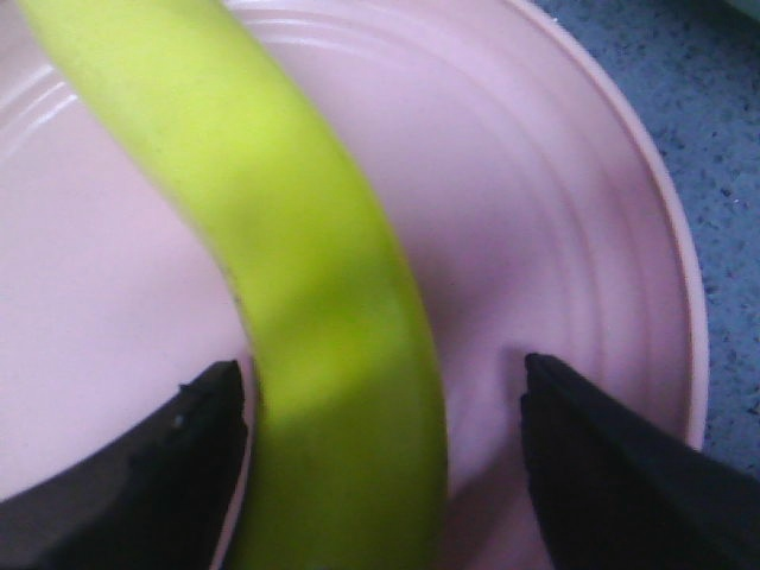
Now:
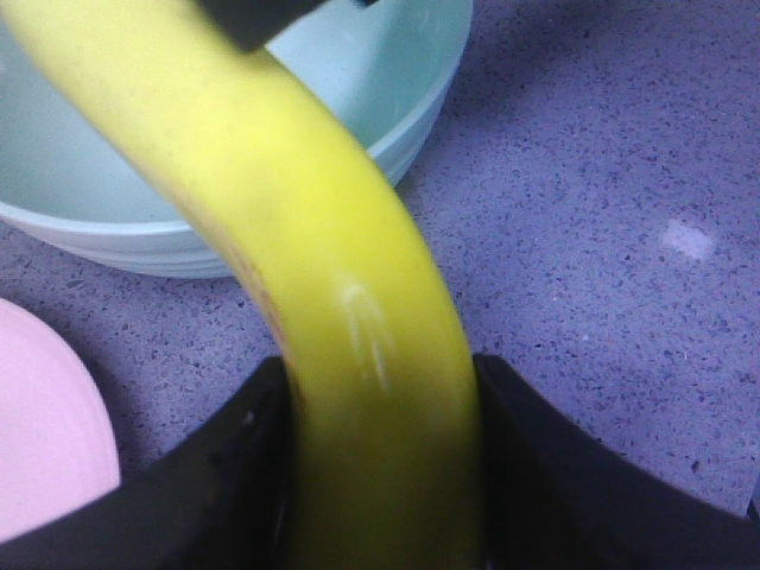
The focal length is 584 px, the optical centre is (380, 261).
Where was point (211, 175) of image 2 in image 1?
moved
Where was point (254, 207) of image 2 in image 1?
moved
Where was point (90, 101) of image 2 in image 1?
moved
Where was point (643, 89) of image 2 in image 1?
out of view
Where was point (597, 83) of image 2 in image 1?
out of view
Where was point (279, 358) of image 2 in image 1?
on the gripper
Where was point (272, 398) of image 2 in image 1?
on the gripper
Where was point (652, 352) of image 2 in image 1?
out of view
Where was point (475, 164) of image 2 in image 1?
out of view
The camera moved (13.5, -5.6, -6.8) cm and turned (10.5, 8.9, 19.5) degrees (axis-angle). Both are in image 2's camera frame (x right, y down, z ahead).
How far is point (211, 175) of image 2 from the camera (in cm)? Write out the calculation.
Match in image 1: it moved, so can't triangulate
Depth by eye ≈ 9.2 cm
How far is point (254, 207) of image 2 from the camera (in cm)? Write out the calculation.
Match in image 1: it moved, so can't triangulate
Depth by eye ≈ 9.1 cm
